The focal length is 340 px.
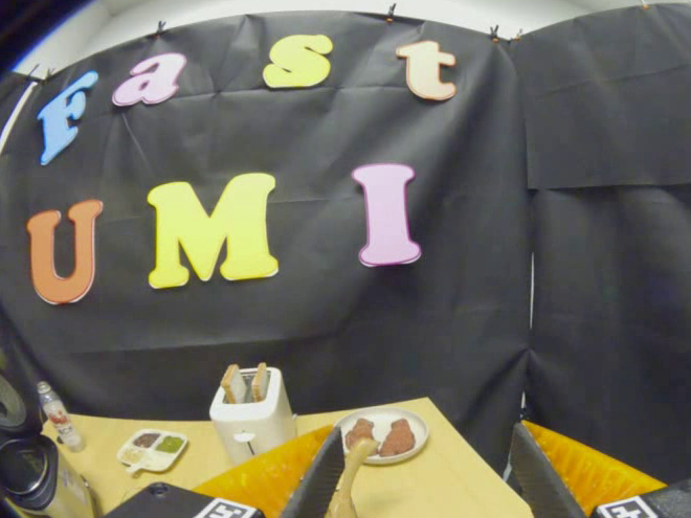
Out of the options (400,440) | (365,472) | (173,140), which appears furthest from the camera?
(173,140)

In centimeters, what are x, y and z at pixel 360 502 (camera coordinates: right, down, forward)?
(-0.2, 43.4, 40.5)

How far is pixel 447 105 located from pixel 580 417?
119.9cm

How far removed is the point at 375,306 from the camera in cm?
93.0

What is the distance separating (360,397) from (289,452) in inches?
34.90

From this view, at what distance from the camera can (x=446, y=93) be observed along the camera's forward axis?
943mm

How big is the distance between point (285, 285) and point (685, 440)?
116.7cm

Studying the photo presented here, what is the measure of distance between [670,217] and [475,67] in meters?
0.849

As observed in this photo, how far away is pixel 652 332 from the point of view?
0.542 metres

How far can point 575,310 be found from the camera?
2.613 feet

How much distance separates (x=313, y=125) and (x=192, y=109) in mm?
386

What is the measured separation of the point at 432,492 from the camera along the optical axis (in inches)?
16.05

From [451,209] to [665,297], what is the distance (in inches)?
26.19

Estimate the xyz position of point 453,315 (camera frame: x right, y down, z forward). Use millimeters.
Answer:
(323, 191, 960)

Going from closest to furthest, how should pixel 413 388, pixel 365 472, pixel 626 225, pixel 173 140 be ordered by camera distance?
pixel 365 472 < pixel 626 225 < pixel 173 140 < pixel 413 388

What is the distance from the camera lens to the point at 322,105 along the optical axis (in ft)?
2.993

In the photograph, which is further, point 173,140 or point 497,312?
point 497,312

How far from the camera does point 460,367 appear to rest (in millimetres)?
958

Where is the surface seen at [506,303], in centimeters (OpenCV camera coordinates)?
(50.8, 15.7, 97.7)

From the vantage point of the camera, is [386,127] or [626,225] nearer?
[626,225]

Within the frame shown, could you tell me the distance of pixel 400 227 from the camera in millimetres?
934

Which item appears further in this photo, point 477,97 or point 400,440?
point 477,97

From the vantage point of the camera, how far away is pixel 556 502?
0.061 m
